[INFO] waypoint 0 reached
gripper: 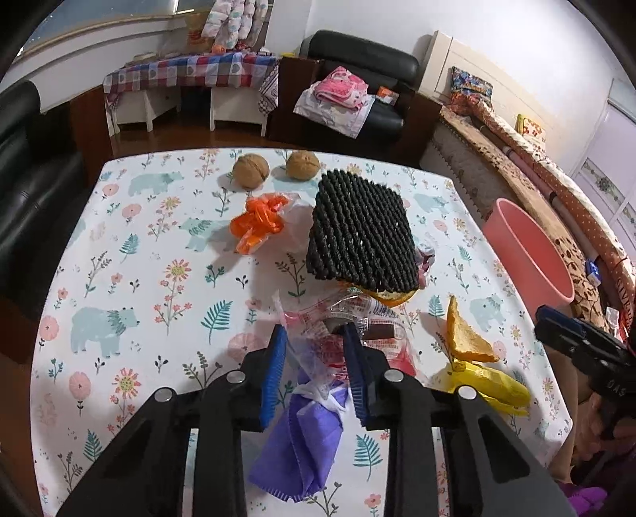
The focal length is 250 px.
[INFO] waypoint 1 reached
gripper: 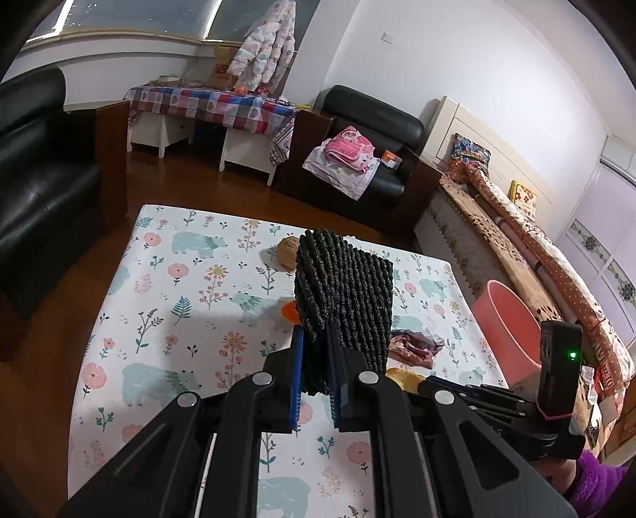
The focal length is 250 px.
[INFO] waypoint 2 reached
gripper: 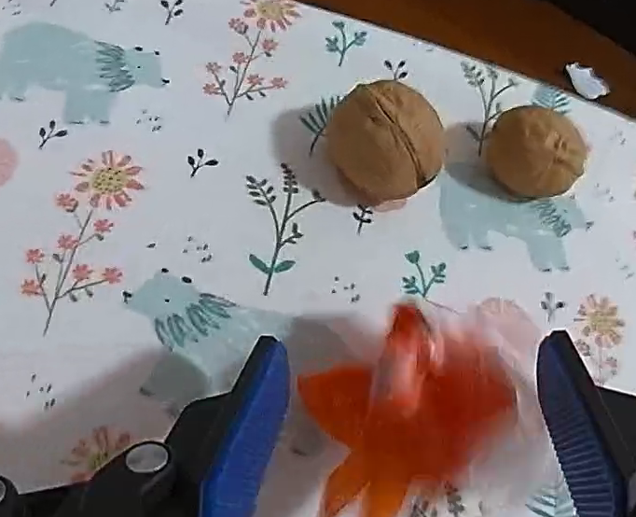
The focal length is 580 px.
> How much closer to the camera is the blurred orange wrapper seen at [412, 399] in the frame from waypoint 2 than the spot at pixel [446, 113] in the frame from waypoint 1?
1336 mm
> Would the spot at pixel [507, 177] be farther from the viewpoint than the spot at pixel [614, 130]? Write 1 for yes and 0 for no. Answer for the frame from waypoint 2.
0
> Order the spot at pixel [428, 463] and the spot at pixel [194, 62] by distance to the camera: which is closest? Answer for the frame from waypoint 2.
the spot at pixel [428, 463]
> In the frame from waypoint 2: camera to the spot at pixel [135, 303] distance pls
around 155 mm
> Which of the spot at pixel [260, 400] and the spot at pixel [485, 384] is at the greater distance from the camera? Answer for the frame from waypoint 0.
the spot at pixel [485, 384]
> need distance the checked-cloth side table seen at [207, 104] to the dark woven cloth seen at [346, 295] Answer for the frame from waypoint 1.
around 1571 mm
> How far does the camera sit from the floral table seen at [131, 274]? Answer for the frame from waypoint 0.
around 154 mm
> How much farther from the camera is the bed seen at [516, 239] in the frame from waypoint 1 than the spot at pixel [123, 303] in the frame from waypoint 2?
747 mm
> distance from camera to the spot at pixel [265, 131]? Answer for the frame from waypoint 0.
around 1325 mm
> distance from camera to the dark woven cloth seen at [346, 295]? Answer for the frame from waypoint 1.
around 143 mm
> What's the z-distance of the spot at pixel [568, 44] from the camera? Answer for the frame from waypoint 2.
around 1130 mm
